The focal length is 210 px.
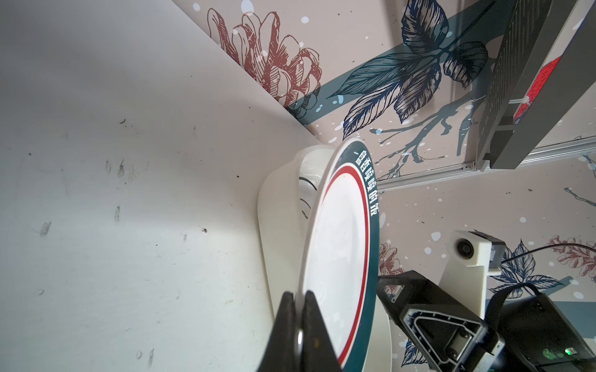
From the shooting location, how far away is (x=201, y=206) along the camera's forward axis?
9.57 inches

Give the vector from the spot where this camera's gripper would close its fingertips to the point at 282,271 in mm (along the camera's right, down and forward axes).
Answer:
(-17, 59, 181)

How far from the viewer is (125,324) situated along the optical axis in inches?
6.59

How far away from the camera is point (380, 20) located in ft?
1.058

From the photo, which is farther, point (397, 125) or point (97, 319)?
point (397, 125)

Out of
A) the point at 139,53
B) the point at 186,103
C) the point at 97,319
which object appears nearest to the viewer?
the point at 97,319

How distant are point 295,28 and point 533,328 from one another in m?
0.461

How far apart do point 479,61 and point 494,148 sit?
0.162 m

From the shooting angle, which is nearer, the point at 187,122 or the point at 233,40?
the point at 187,122

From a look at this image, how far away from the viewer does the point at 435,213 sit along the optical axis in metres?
0.824

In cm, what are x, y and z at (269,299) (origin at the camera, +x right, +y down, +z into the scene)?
(-4.0, 16.1, 30.6)

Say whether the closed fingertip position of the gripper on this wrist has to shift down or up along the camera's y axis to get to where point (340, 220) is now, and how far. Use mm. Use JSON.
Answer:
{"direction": "up", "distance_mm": 20}

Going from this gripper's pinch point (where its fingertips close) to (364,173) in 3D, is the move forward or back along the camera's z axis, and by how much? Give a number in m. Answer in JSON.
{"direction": "forward", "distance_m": 0.099}

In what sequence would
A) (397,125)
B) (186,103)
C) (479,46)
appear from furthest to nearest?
(397,125)
(479,46)
(186,103)

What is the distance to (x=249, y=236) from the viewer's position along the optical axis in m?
0.296

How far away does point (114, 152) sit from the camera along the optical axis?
18.2 cm

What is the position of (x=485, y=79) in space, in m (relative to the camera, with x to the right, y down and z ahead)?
(0.399, -0.202, 0.442)

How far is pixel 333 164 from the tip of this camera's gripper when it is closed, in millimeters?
73

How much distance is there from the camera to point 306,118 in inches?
20.58

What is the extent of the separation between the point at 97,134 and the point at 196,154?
0.090 meters

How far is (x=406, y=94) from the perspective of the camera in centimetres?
47.3

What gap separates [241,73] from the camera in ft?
1.153

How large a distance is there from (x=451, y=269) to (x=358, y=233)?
0.140 metres

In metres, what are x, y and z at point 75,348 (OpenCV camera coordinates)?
(-0.151, 0.107, 0.143)

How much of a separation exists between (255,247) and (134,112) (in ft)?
0.673

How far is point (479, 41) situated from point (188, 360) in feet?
1.955
